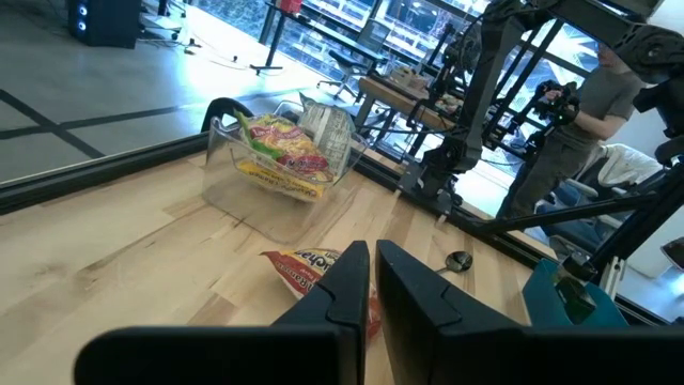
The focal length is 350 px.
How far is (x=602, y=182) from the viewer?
10.723ft

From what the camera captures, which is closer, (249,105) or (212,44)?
(249,105)

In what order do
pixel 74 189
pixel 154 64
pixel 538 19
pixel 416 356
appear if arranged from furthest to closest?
pixel 154 64 → pixel 538 19 → pixel 74 189 → pixel 416 356

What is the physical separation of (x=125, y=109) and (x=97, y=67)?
71.9 cm

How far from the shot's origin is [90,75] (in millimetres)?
2552

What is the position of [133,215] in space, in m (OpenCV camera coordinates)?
(-0.236, 0.022, 0.384)

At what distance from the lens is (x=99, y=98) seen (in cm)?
231.3

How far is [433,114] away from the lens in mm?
1921

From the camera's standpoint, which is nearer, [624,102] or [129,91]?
[624,102]

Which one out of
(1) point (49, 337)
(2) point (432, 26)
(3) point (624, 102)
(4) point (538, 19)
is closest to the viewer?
(1) point (49, 337)

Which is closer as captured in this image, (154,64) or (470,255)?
(470,255)

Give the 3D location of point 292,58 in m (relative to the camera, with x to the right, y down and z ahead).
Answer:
(-0.742, -1.975, 4.956)

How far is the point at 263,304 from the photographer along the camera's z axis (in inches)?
14.05

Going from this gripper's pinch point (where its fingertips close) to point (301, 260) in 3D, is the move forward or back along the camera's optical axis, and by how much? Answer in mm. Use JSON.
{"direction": "forward", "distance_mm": 244}

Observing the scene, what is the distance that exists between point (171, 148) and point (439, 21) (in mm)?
4361

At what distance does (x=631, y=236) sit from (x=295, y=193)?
624 millimetres

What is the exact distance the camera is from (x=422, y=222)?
685 millimetres

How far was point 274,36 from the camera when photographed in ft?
15.821

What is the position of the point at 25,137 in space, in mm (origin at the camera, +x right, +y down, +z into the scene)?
(-1584, -291, 1701)

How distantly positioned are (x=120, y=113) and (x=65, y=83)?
45.3 cm

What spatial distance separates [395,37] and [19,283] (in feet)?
15.203

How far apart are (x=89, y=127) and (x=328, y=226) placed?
83.02 inches

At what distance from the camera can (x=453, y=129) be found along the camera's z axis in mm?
691

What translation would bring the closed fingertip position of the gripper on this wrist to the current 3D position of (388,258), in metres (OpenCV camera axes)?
(0.001, -0.003, -0.019)

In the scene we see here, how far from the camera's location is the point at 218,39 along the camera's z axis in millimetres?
4729

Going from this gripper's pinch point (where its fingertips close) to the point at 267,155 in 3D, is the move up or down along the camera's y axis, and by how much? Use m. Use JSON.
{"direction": "up", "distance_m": 0.072}

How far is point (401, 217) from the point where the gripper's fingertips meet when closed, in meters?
0.562
